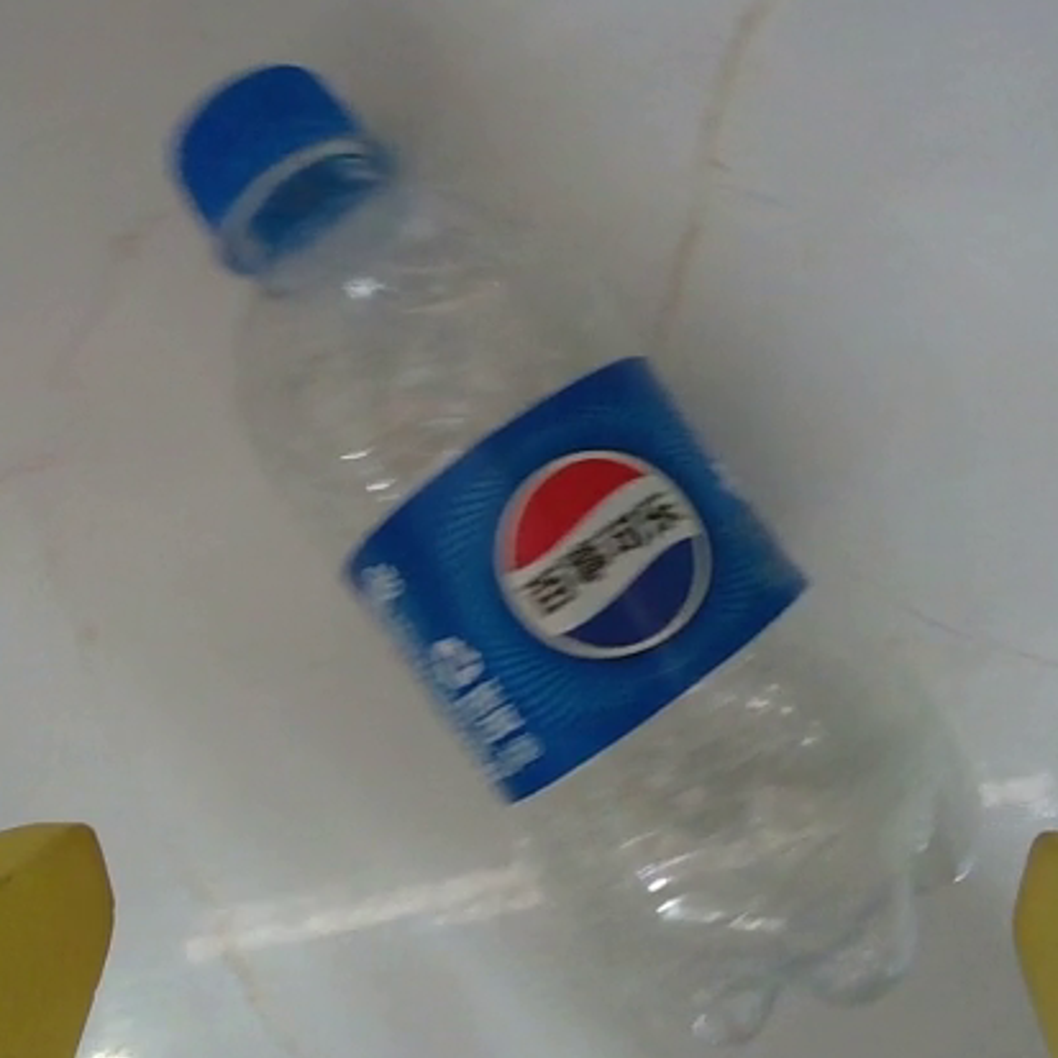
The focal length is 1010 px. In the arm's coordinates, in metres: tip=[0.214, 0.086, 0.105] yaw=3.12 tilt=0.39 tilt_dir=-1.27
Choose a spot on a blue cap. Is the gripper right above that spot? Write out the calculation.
Blue cap: at (270, 149)
Spot straight below the gripper: (598, 760)
Error right in the picture: about -0.052 m
Error up in the picture: about 0.084 m
Picture right, in the arm's axes = (cos(yaw), sin(yaw)) = (cos(3.12), sin(3.12)) = (-1.000, 0.022)
Picture up, in the arm's axes = (-sin(yaw), cos(yaw)) = (-0.022, -1.000)
Move = error right * picture right + error up * picture up = -0.052 * (-1.000, 0.022) + 0.084 * (-0.022, -1.000) = (0.050, -0.085) m
Target = tip + move = (0.214, 0.086) + (0.050, -0.085) = (0.264, 0.001) m
Length of the move = sqrt(0.050^2 + (-0.085)^2) = 0.099 m
Lined up (within 0.02 m)? 0.099 >= 0.02, so no
